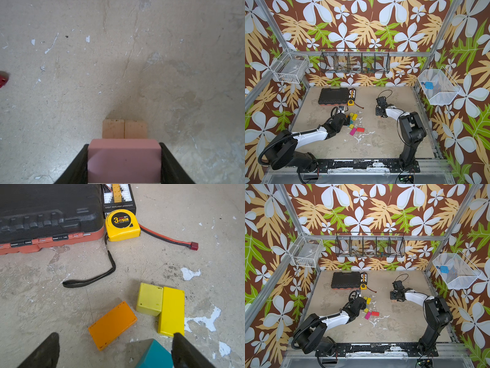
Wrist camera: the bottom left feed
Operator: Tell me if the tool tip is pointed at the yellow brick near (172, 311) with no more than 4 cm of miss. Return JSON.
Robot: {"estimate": false}
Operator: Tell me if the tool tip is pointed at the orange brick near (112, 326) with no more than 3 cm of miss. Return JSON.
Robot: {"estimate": false}
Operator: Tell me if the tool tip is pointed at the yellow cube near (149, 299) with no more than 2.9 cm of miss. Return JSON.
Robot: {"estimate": false}
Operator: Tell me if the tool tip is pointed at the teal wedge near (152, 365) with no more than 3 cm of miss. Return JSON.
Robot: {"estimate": false}
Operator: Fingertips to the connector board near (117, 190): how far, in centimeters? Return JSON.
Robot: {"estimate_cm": 28}
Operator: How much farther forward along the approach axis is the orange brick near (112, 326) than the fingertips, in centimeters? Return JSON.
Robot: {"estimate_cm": 6}
